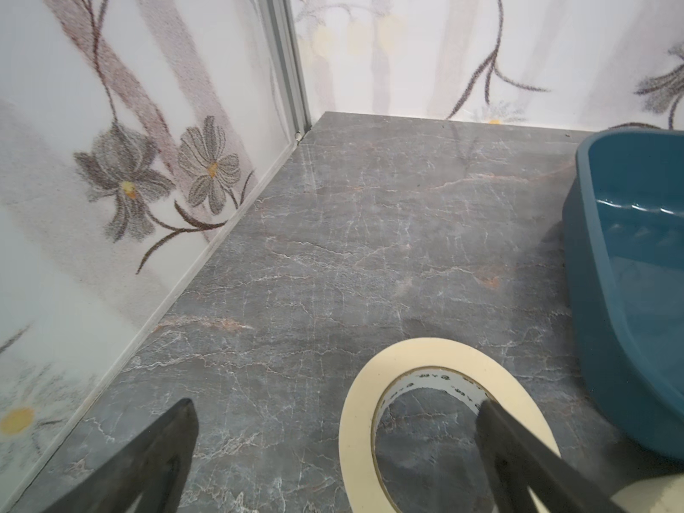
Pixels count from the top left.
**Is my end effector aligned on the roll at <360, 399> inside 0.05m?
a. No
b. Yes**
a

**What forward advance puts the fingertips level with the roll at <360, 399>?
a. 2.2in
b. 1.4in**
a

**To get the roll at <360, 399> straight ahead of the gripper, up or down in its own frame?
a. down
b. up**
a

